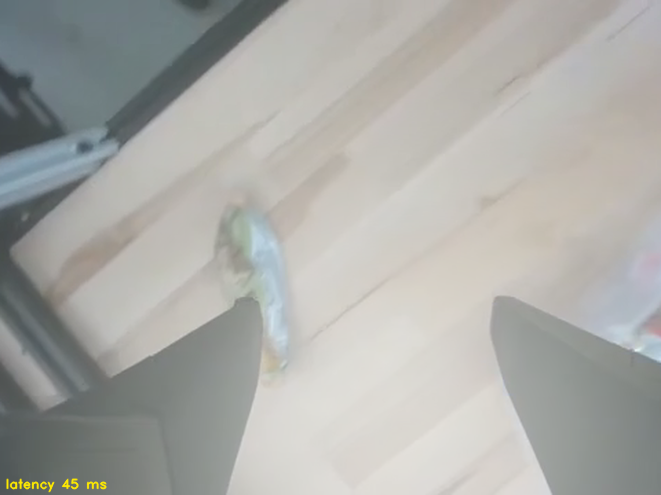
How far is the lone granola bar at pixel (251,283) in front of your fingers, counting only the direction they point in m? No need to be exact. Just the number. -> 0.15
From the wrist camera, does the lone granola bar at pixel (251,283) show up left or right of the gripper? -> left
